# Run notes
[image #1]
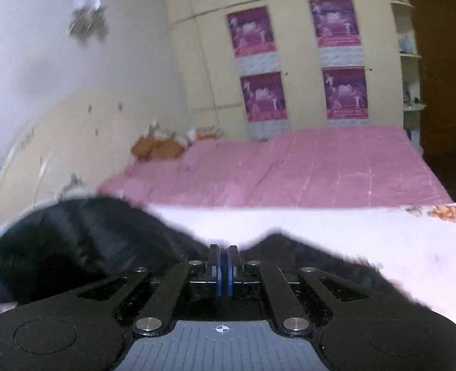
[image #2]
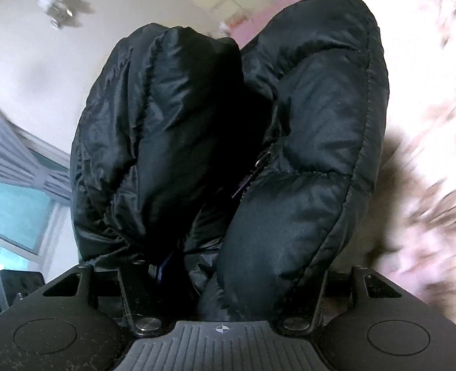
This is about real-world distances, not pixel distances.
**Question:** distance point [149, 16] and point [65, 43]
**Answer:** Approximately 0.67 metres.

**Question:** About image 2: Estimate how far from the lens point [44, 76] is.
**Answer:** Maybe 1.02 metres.

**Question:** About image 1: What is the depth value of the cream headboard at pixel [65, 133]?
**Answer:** 1.13 metres.

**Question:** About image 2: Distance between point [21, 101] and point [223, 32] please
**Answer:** About 1.41 metres, straight-line.

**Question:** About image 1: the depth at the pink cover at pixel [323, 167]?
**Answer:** Close to 1.09 metres.

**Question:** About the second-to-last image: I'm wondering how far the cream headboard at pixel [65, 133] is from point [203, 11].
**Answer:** Roughly 1.58 metres in a straight line.

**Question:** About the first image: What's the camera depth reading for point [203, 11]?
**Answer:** 1.84 metres from the camera.

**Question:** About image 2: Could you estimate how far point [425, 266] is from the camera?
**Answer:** Depth: 0.15 metres.

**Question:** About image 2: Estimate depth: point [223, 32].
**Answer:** It's roughly 1.60 metres from the lens.

